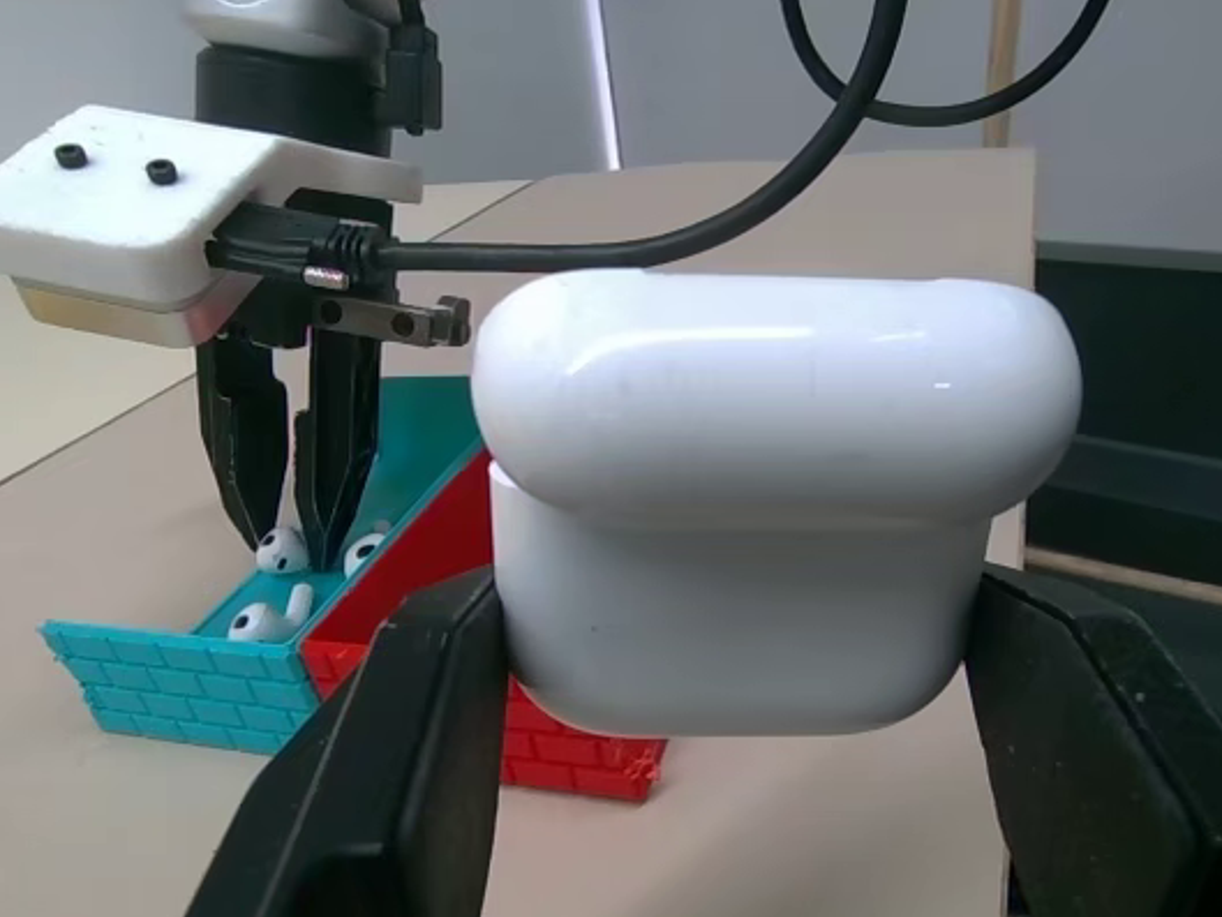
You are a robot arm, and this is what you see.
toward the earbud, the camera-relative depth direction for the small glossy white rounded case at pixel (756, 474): farther
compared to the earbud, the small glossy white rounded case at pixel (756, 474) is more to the right in this shot.
